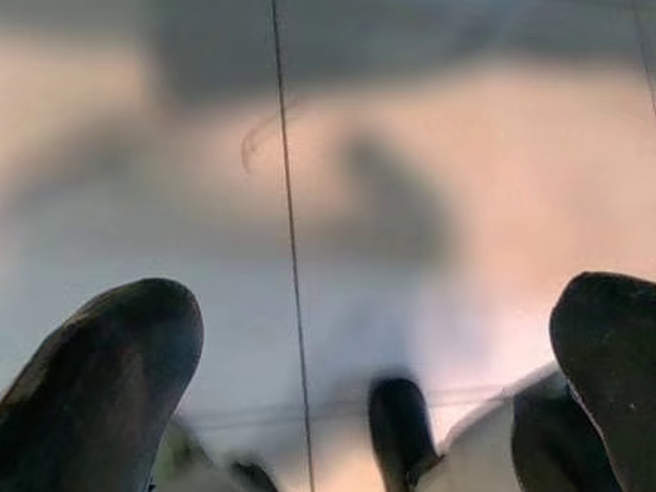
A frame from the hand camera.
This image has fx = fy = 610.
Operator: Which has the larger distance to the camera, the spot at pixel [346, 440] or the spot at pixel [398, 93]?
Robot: spot at pixel [398, 93]
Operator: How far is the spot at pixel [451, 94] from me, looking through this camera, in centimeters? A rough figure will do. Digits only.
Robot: 83
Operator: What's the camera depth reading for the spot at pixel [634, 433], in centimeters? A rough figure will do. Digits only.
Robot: 8
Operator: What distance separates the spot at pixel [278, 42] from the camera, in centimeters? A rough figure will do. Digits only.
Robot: 77
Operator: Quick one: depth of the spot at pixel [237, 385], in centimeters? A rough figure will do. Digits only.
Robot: 63
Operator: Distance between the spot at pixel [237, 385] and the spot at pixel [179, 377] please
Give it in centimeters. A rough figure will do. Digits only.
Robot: 56
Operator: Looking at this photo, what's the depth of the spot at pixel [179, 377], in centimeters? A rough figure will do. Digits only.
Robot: 9
